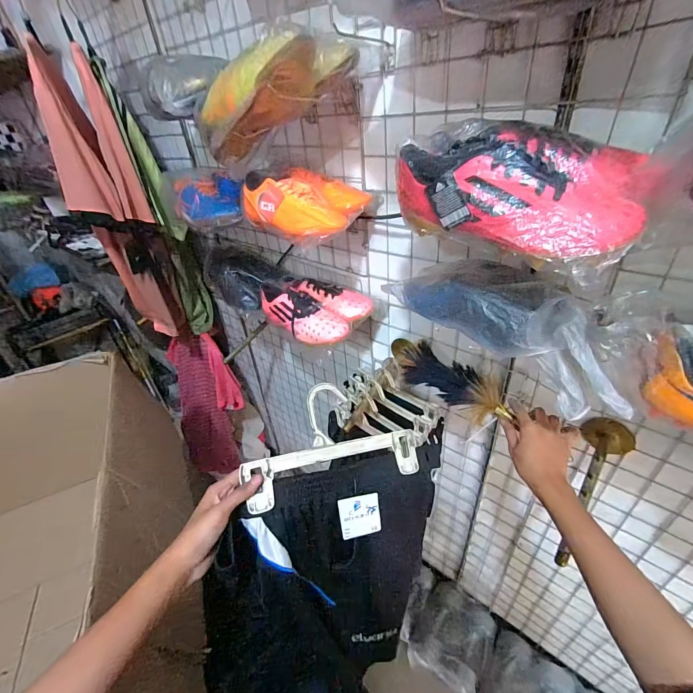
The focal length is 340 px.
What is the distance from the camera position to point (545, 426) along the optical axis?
1.733 ft

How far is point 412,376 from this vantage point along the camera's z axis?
68.8cm

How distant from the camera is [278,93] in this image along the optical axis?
0.49 meters

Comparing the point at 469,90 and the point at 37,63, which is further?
the point at 37,63

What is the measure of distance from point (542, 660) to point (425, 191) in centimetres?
137.4

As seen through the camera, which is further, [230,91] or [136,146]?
[136,146]

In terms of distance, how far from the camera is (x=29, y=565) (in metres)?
0.88

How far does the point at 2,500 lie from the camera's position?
855mm

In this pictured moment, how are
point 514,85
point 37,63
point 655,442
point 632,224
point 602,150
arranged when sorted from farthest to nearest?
point 37,63 → point 655,442 → point 514,85 → point 602,150 → point 632,224

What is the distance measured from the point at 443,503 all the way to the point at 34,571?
1108 millimetres

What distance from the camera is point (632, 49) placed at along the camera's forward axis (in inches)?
14.11

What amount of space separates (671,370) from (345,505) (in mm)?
397

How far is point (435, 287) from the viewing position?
1.613ft

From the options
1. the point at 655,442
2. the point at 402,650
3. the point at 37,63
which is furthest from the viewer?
the point at 402,650

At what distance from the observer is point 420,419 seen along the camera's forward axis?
29.59 inches

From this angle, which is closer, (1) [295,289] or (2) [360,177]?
(2) [360,177]

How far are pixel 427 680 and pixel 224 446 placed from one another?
1041 mm

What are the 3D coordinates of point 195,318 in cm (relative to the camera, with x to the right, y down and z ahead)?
(-53.2, -9.8, 120.3)

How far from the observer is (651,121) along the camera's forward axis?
1.257 feet

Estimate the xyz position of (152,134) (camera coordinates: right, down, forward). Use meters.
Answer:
(-0.626, -0.683, 1.104)

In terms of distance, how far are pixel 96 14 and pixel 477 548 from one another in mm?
1853

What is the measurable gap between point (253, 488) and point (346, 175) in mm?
590

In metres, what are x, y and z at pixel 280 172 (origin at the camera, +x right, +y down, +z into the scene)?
(-0.129, -0.338, 0.665)
